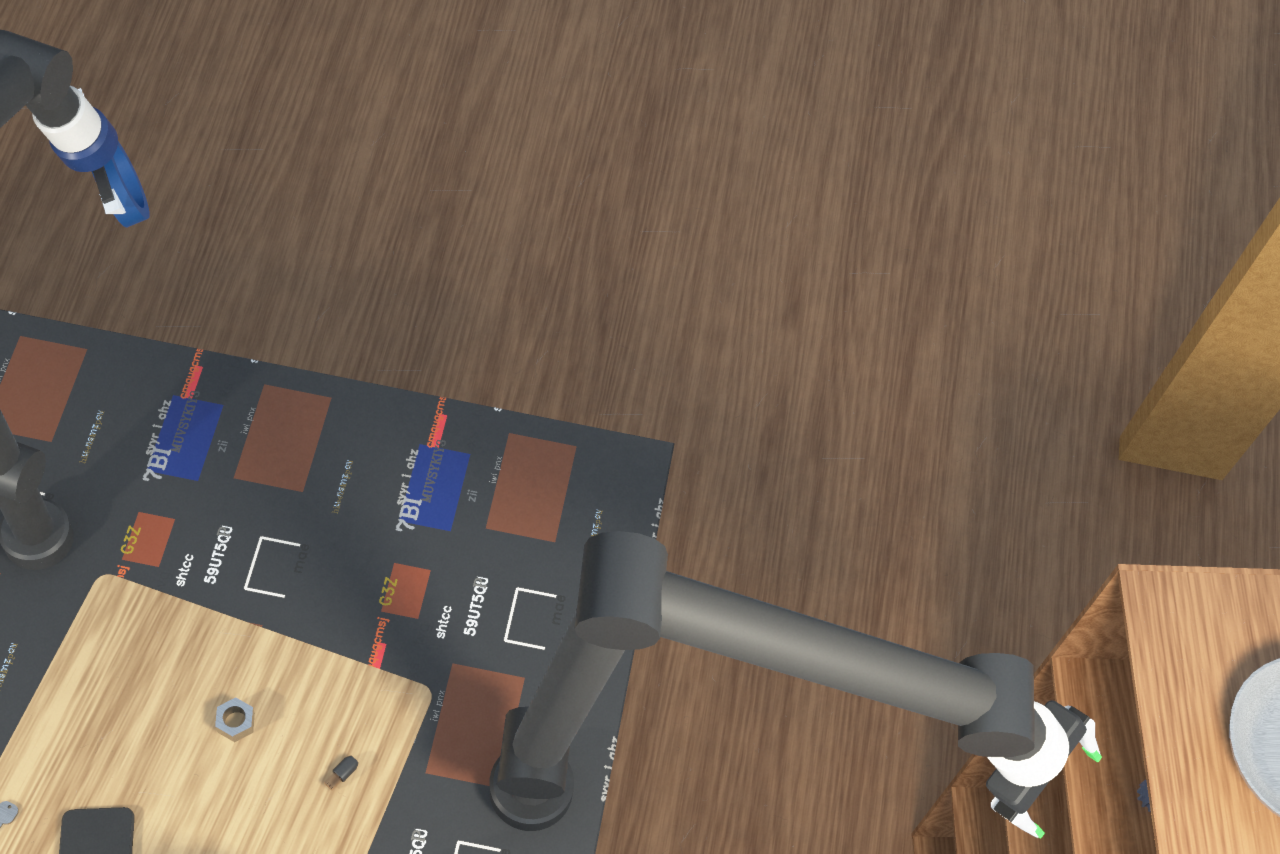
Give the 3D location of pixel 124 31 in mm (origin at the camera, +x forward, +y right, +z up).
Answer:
(3448, -980, 752)

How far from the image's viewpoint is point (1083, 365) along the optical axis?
3.270 metres

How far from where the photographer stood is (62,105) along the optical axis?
1.758 m

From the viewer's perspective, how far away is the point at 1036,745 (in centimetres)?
168.4

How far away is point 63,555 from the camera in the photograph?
205.3 cm

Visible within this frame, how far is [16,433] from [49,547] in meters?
0.178

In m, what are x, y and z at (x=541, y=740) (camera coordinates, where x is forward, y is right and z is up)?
(1.753, -0.095, -0.303)

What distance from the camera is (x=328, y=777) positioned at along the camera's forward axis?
6.412 ft

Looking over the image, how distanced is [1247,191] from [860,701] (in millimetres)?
1337

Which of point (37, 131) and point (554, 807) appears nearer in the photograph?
point (554, 807)

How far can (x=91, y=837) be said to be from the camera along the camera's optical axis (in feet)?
6.250

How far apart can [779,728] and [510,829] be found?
1.006 m

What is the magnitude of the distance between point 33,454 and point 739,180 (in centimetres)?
178.7

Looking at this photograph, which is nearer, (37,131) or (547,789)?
(547,789)

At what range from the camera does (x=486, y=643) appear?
205.5 centimetres

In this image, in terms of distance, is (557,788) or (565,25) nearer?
(557,788)

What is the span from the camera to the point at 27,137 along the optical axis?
3314 mm
